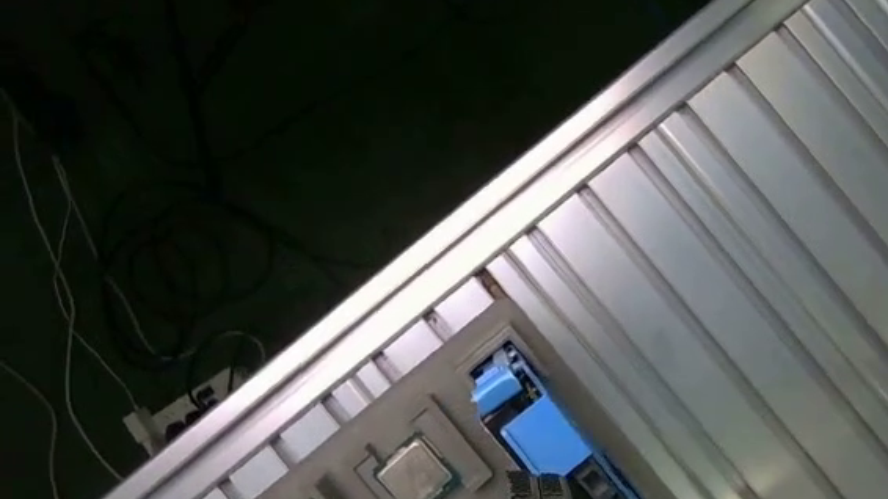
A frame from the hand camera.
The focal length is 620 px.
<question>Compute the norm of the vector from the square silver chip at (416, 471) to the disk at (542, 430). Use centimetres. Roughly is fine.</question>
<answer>Looks like 16 centimetres.</answer>
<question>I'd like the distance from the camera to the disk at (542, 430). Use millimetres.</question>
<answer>It's about 214 millimetres away.</answer>
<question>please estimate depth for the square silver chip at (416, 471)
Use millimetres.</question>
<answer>Estimated at 349 millimetres.</answer>
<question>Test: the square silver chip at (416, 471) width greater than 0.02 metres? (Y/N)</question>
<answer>Y</answer>
